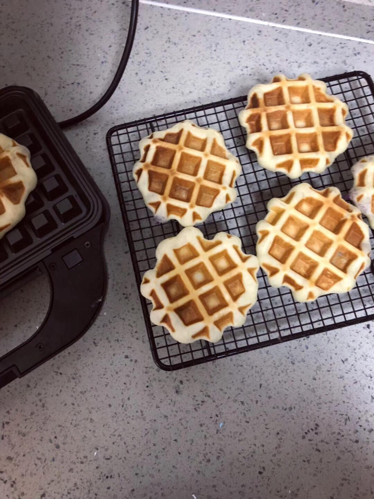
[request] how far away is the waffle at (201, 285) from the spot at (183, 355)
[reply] 0.071 m.
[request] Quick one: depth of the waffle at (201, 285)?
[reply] 0.496 m.
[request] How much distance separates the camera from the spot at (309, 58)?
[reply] 0.572 m.
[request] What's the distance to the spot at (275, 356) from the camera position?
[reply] 0.522 m.
